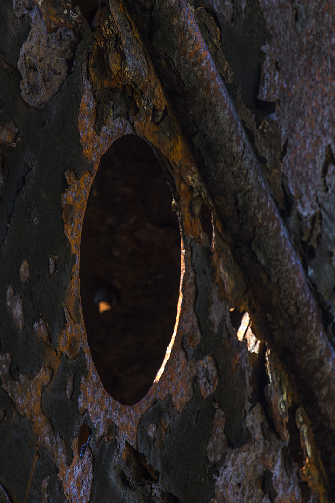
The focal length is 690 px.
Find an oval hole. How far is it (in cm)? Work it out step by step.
Position in the image: (130, 269)
Endpoints: (127, 404), (131, 134)
Apparent size = sqrt((131 - 127)**2 + (404 - 134)**2) = 270 px
True size ~ 30.0 cm
Distance from the camera = focal length * true size / apparent size = 690 * 30.0 / 270 = 76.7 cm
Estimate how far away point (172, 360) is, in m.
0.370
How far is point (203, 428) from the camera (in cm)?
38.1
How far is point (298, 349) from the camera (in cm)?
42.5
